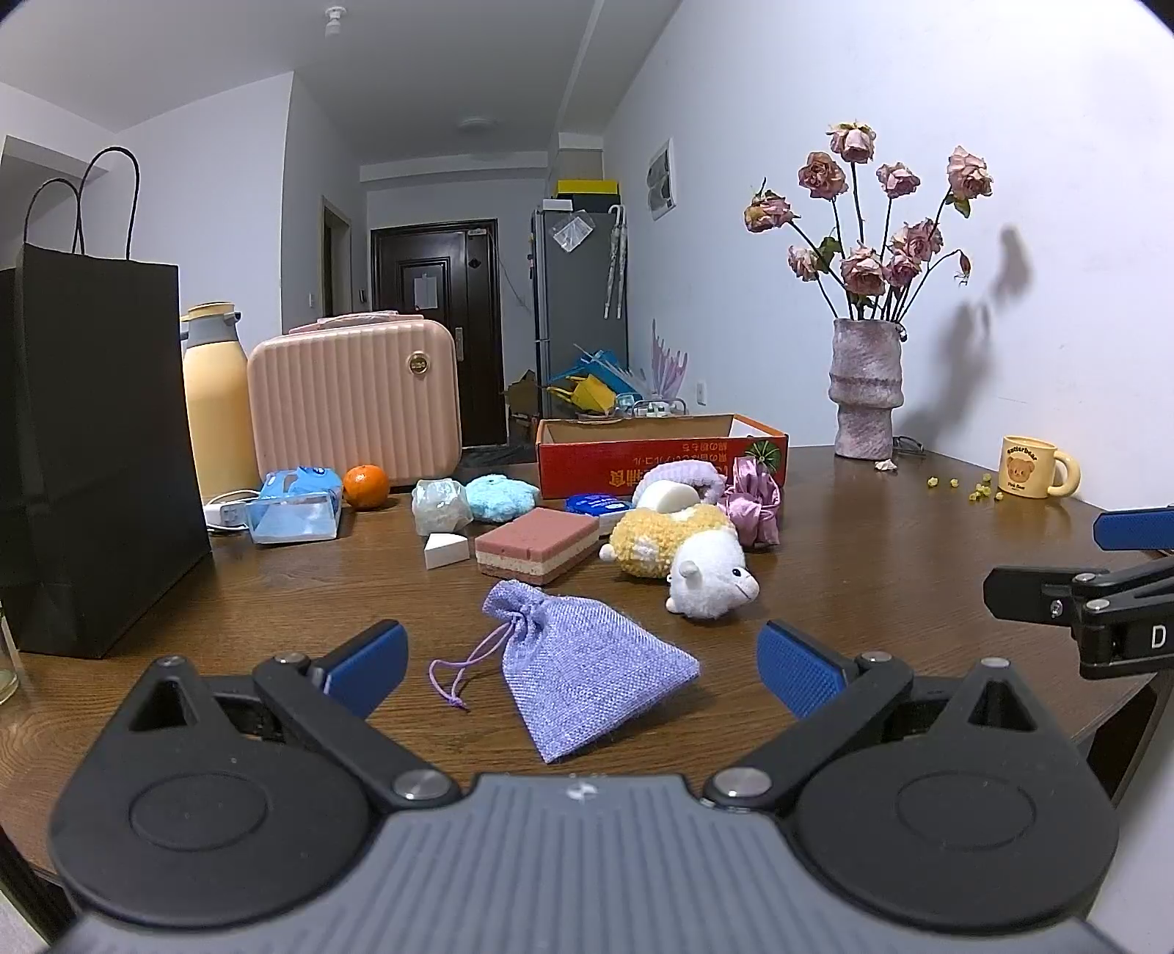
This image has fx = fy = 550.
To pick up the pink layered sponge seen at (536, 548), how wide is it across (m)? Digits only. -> 0.11
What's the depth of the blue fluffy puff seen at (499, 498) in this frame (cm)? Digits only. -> 60
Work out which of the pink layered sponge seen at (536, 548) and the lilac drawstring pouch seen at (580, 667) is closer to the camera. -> lilac drawstring pouch
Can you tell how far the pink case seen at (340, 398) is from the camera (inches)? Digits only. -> 27
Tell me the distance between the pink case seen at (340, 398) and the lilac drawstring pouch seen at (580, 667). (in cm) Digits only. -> 58
